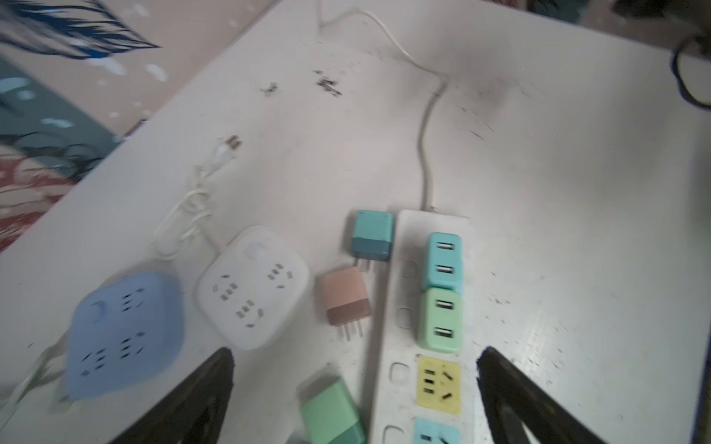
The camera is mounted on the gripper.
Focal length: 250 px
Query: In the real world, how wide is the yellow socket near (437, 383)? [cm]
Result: The yellow socket near (437, 383): about 3.5 centimeters.
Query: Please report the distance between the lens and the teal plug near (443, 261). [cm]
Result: 19.3 centimeters from the camera.
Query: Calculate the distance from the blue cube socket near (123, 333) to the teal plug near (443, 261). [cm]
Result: They're about 30.9 centimeters apart.
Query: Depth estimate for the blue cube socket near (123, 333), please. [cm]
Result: The depth is 24.4 centimeters.
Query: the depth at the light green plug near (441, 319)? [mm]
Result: Its depth is about 179 millimeters.
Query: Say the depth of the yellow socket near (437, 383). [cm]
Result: Roughly 20.3 centimeters.
